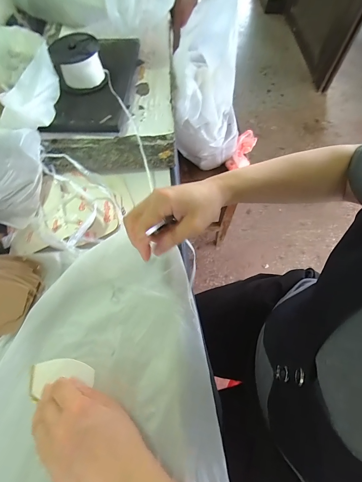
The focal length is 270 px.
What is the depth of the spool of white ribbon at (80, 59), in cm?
50.5
